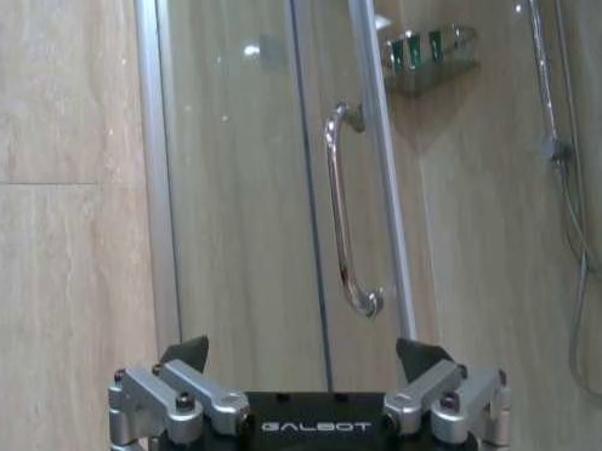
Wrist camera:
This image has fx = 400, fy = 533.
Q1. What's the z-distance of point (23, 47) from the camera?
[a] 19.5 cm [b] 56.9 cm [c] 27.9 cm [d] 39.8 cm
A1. [b]

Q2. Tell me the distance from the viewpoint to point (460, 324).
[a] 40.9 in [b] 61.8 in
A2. [a]

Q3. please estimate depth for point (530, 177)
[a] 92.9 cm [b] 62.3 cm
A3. [a]

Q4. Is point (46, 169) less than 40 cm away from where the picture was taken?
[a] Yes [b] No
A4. [b]

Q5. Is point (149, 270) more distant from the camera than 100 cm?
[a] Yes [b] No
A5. [b]

